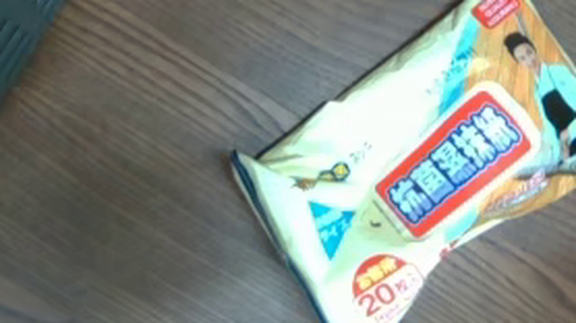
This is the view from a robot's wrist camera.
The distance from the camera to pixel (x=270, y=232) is 394 mm.
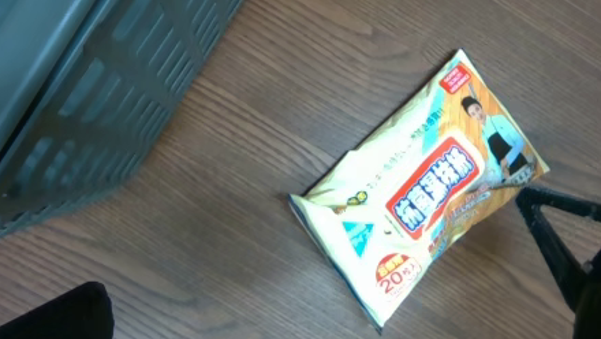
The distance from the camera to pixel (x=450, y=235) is 364 mm.
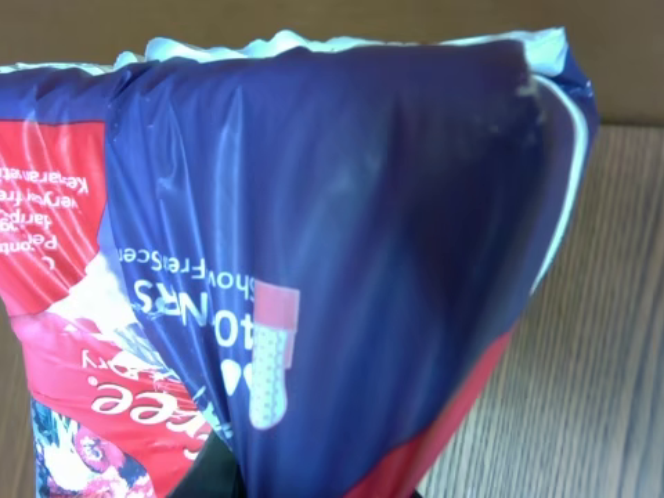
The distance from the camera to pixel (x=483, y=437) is 239 mm.
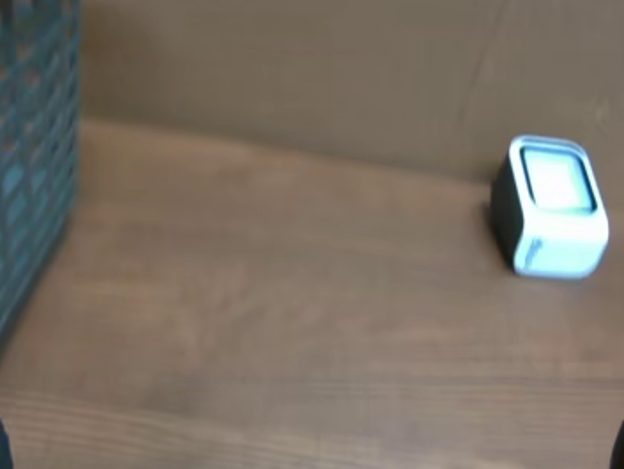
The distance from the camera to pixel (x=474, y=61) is 617 mm.
